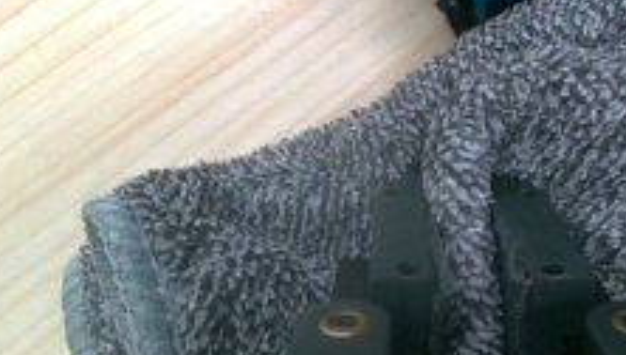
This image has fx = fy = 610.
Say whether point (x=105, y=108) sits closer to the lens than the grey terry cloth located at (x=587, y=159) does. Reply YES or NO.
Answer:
NO
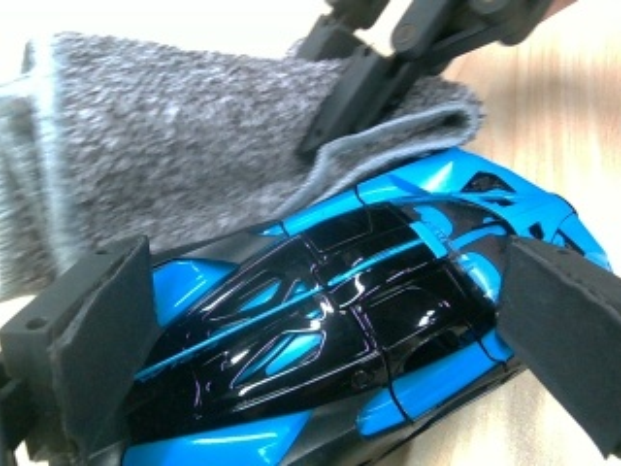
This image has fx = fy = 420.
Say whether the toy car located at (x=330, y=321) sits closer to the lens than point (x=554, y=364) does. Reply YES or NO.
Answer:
NO
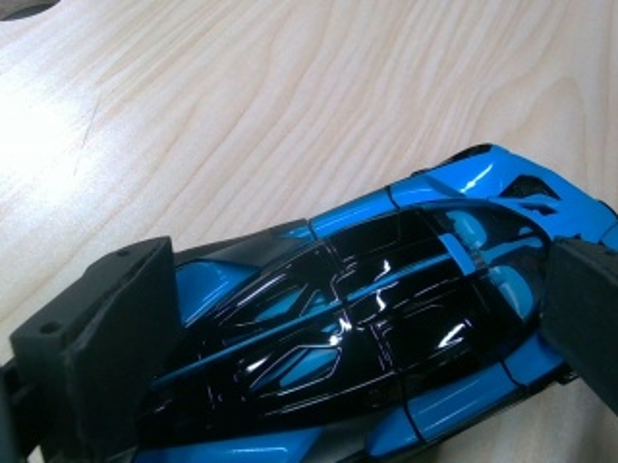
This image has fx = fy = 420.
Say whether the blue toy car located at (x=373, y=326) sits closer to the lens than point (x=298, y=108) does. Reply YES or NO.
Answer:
YES
